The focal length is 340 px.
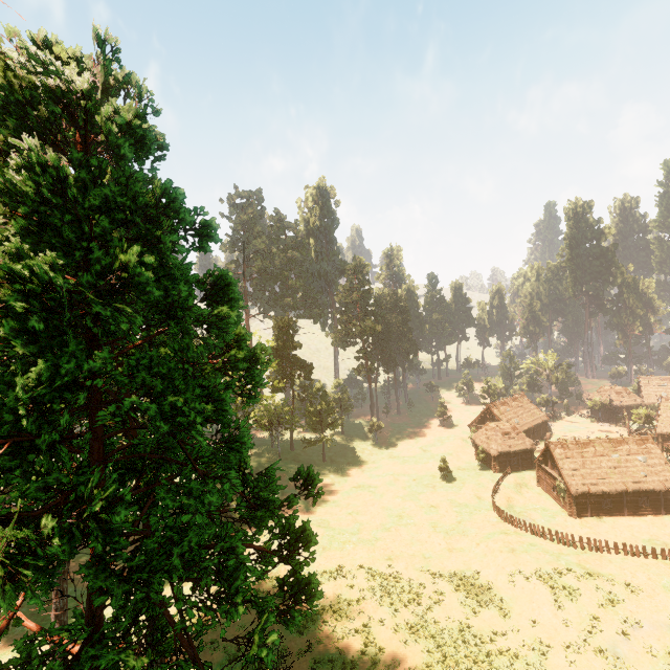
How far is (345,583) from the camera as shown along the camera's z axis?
100 ft

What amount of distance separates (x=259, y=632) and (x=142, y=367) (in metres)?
6.45

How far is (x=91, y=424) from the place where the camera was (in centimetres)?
873

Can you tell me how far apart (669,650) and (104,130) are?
127 feet

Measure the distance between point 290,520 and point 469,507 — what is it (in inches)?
1600

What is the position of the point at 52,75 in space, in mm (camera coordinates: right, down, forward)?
(-5701, -5236, 6770)

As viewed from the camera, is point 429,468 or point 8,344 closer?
point 8,344

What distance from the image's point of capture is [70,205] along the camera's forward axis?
692 cm

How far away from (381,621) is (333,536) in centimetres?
1235

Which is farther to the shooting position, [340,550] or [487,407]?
[487,407]

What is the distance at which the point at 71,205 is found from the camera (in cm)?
675

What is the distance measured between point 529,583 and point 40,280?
3748 centimetres

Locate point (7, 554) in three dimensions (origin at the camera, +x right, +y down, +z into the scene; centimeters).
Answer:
(-492, 330, 504)

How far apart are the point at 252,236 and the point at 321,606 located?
70.3m

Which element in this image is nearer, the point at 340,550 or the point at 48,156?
the point at 48,156

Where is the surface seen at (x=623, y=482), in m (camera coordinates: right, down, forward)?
(33.98, 17.33, 39.47)

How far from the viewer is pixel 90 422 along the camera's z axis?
8727 millimetres

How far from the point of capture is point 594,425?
67.2 m

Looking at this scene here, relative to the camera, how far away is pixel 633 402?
67.5 m

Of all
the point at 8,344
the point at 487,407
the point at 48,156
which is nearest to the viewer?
the point at 48,156

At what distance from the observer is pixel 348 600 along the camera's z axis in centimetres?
2850

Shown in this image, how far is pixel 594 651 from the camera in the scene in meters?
22.2

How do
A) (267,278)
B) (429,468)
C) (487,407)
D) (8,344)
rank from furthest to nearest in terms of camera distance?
(267,278) > (487,407) > (429,468) > (8,344)
